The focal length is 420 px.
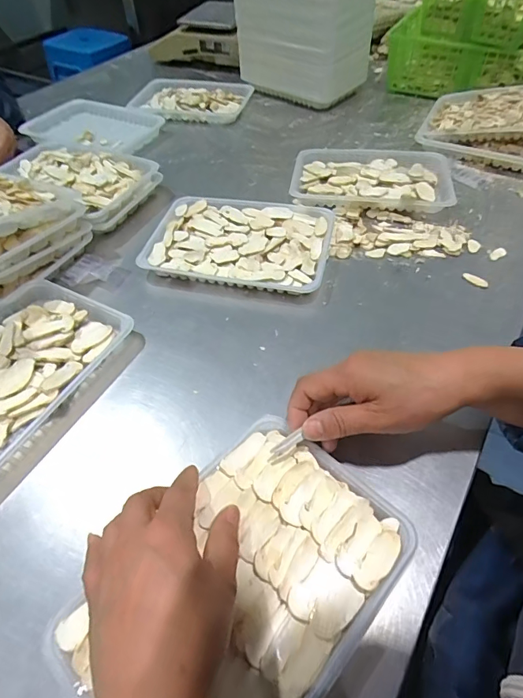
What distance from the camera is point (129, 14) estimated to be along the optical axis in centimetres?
220.6

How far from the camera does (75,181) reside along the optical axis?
2.055 feet

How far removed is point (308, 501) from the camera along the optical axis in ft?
1.066

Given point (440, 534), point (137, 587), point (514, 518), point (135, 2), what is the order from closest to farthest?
point (137, 587) → point (440, 534) → point (514, 518) → point (135, 2)

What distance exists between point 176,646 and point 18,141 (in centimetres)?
90.2

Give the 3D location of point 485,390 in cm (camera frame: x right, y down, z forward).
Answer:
(16.3, 3.0, 30.4)

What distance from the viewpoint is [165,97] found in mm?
899

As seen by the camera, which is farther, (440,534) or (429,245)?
(429,245)

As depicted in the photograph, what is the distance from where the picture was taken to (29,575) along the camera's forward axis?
323 millimetres

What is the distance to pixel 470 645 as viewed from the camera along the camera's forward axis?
0.256m

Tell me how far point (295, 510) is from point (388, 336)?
0.232 metres

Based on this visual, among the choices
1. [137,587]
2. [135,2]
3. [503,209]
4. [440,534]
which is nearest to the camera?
[137,587]

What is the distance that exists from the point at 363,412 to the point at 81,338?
0.316m

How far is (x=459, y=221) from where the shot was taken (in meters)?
0.594

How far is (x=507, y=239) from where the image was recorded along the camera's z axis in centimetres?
56.7

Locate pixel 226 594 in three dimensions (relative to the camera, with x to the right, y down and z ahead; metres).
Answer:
(-0.020, 0.139, 0.236)

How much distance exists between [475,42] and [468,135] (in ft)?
0.777

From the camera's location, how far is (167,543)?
237 mm

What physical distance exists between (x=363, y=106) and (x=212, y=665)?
0.996m

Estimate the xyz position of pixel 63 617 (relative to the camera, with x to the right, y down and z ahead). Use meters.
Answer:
(-0.134, 0.182, 0.283)

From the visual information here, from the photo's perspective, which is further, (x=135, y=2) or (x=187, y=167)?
(x=135, y=2)

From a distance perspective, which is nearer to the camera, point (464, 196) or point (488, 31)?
point (464, 196)

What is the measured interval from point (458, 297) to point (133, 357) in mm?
391
